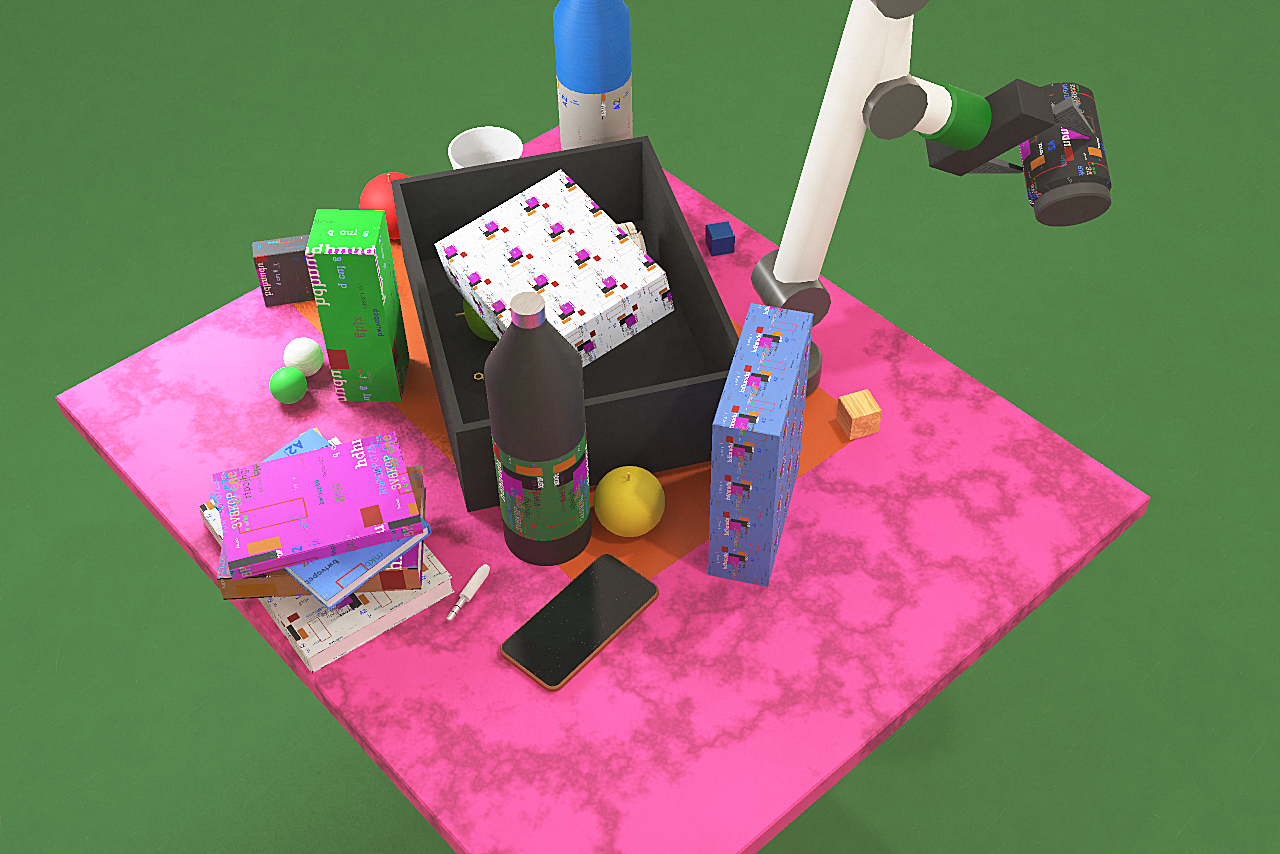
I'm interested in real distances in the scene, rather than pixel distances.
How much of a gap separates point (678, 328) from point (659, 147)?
5.366ft

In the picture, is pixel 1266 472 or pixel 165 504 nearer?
pixel 165 504

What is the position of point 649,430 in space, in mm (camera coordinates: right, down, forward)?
(10, 4, 1573)

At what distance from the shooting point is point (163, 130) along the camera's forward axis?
11.124ft

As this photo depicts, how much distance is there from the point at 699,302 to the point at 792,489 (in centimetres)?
23.6

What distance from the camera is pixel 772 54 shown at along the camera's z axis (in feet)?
11.66

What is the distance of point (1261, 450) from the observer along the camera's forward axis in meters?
2.72

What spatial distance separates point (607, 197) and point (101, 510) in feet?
4.15

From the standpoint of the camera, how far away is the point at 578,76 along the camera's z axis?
179.8cm

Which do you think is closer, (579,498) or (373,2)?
(579,498)

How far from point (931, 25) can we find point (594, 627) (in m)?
2.52

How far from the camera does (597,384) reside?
170.6 centimetres

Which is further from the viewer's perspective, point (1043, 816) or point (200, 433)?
point (1043, 816)

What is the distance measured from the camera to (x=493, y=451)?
1.53 metres

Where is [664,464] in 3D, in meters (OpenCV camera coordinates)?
(0.025, 0.039, 1.617)

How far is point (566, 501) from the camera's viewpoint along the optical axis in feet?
4.86

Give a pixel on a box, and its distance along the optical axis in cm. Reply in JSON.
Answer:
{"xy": [358, 304], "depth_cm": 159.1}

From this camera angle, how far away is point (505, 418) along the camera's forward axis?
1.40 metres
